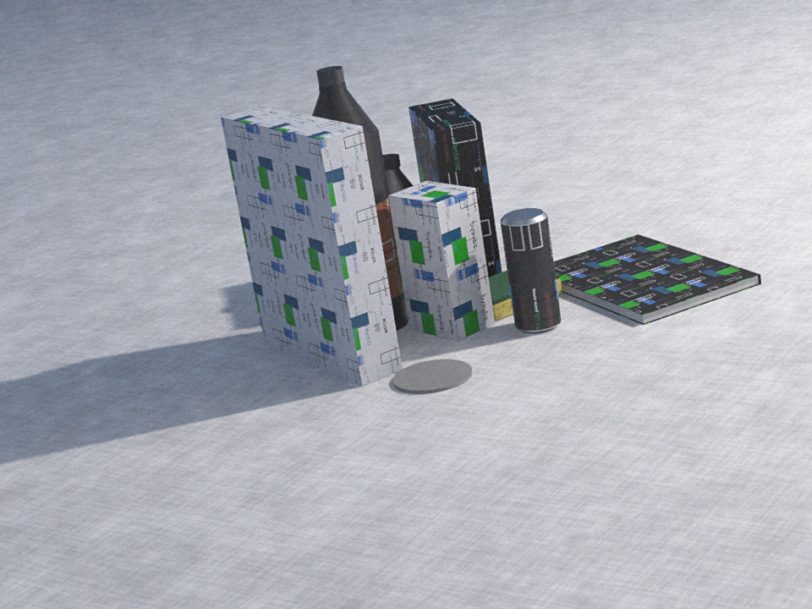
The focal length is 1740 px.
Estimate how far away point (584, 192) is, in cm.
245.6
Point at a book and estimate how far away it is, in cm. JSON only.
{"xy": [649, 278], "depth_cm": 203.3}
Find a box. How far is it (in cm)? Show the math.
Pixel: (441, 260)
Edges: (430, 182), (454, 340)
Size in the image = sqrt((454 - 430)**2 + (340 - 182)**2) = 160 px
Real size ~ 18.2 cm
Distance from the camera = focal length * real size / size in the image = 1740 * 18.2 / 160 = 197.9 cm
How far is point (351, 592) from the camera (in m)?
1.45
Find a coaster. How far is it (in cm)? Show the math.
Pixel: (432, 376)
Edges: (393, 382), (471, 370)
Size in the image = sqrt((471 - 393)**2 + (382 - 370)**2) = 79 px
Real size ~ 8.5 cm
Distance from the camera = focal length * real size / size in the image = 1740 * 8.5 / 79 = 187.2 cm
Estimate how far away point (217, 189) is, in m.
2.79
